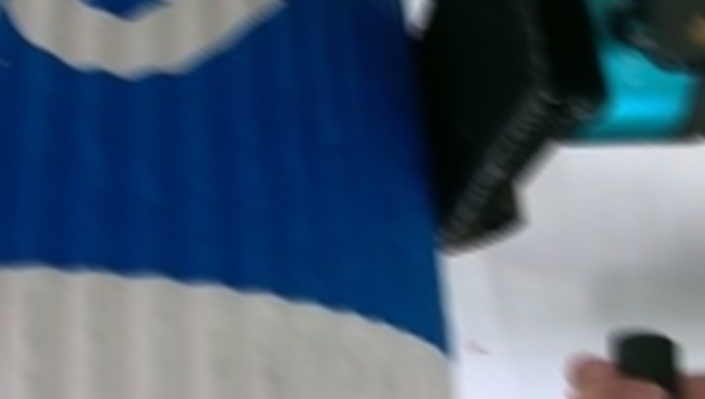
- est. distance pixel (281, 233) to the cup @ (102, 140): 0.7 in
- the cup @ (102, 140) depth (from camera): 2.5 in
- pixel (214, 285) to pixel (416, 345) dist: 0.8 in
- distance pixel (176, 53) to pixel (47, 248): 0.8 in
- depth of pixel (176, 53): 2.8 in
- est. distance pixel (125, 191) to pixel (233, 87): 0.6 in
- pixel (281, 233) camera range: 2.6 in
